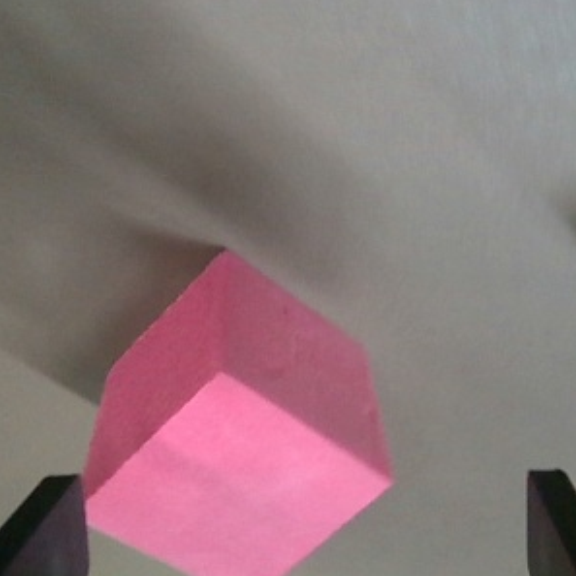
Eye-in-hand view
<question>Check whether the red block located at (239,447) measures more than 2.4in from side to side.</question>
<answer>yes</answer>
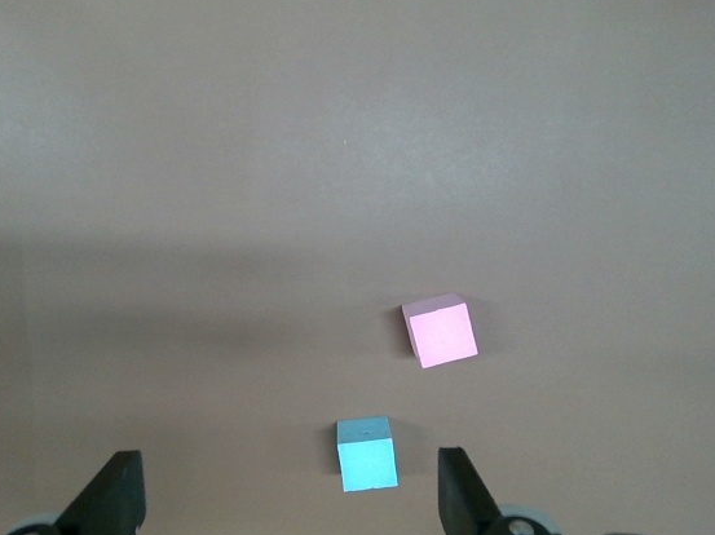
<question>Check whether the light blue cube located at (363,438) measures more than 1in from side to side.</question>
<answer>yes</answer>
